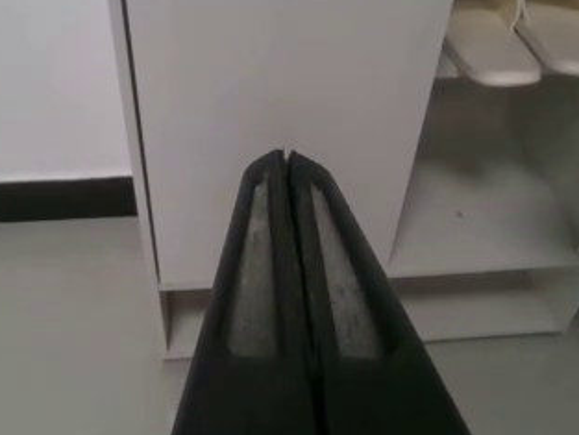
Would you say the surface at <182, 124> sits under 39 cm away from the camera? no
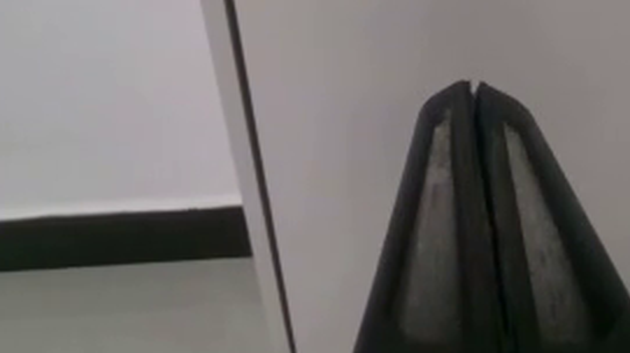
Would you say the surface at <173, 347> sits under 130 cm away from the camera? yes
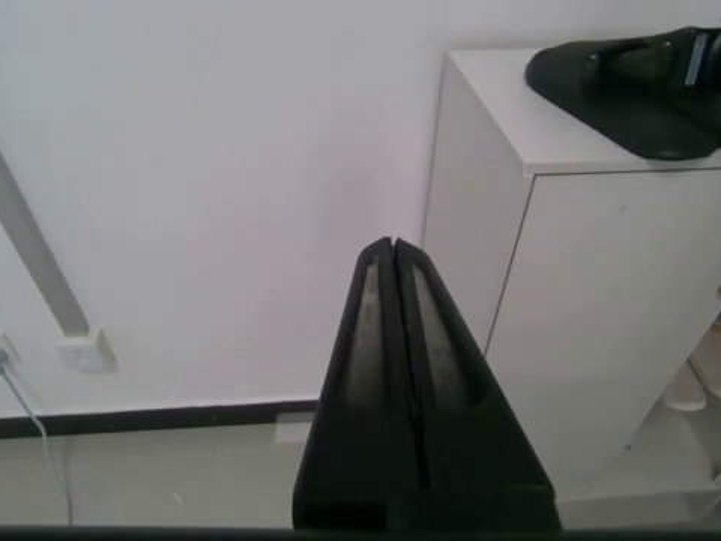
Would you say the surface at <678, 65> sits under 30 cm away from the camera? no
